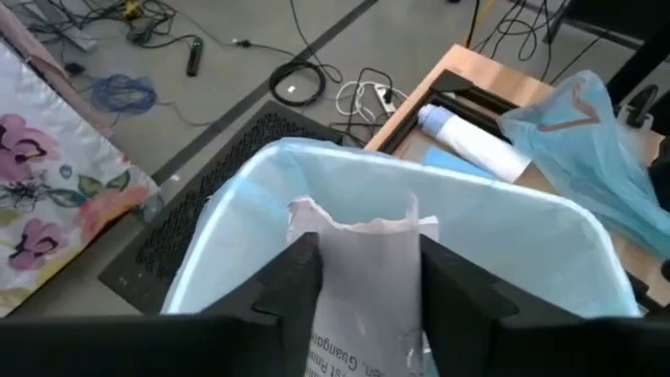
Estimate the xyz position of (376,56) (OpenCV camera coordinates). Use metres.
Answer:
(0.224, -0.786, 1.956)

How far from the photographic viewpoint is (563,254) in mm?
202

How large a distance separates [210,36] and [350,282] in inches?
91.21

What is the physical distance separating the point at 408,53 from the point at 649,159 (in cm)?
162.6

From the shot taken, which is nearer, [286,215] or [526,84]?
[286,215]

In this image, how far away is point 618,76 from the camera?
1.198 meters

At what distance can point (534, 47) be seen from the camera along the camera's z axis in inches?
77.40

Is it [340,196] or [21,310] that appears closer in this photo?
[340,196]

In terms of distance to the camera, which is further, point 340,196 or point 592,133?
point 592,133

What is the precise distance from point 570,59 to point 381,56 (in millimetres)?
1086

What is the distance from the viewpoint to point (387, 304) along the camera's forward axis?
3.66 inches

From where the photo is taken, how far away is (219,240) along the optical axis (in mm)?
182

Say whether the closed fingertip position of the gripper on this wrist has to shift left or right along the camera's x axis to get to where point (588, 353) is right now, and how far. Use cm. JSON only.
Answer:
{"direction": "right", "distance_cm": 2.1}

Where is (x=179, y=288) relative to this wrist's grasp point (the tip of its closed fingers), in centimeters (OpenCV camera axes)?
(-8.7, 2.8, 5.5)

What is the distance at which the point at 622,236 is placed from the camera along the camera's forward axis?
0.497 meters

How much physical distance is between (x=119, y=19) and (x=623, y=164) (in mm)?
2658

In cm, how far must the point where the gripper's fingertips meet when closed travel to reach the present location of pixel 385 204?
12.1

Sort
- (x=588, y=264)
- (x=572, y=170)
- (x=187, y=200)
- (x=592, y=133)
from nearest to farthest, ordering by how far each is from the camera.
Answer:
(x=588, y=264), (x=592, y=133), (x=572, y=170), (x=187, y=200)

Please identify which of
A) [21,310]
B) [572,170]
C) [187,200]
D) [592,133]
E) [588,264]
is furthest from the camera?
[21,310]

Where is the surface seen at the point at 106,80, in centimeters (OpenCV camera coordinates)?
(-126.7, -61.3, 183.8)

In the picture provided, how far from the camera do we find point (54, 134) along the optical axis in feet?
2.819

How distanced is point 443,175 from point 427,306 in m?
0.128

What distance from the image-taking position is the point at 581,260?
192mm

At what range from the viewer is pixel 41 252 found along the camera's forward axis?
1.011 m

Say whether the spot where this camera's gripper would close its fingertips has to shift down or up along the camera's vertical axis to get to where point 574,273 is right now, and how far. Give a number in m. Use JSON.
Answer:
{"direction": "down", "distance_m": 0.028}

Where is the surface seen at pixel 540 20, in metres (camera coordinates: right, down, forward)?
(1.258, -1.063, 2.079)

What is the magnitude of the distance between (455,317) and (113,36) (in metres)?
2.598
